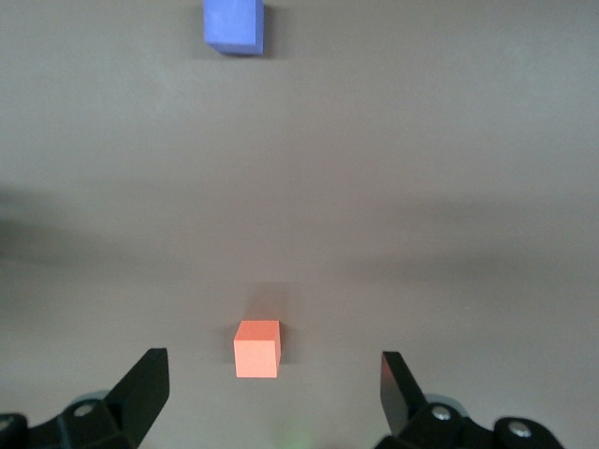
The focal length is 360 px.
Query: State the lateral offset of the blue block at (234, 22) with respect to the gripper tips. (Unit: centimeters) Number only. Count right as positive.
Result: -6.4
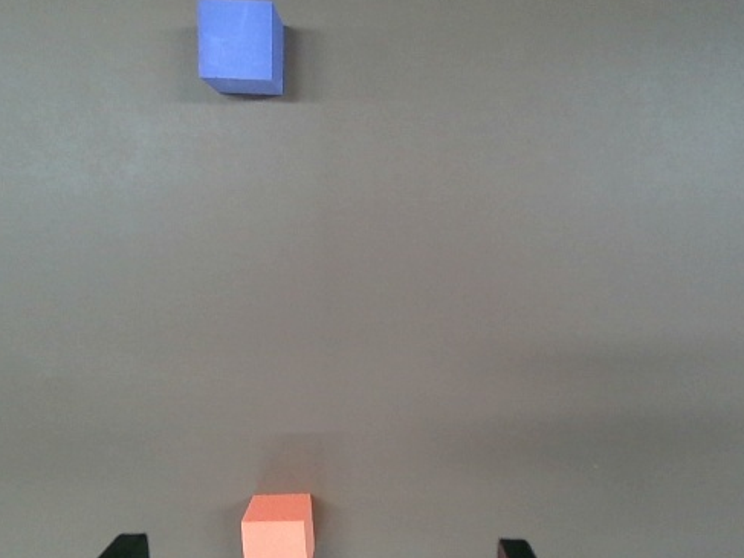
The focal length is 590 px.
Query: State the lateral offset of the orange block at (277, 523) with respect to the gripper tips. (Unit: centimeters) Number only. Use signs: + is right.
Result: -7.1
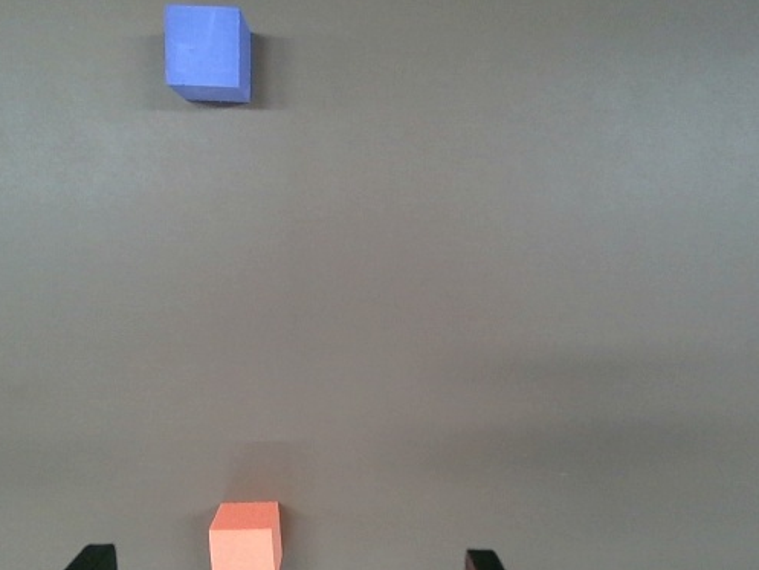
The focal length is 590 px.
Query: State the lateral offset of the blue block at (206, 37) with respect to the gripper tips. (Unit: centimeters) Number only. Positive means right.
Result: -8.8
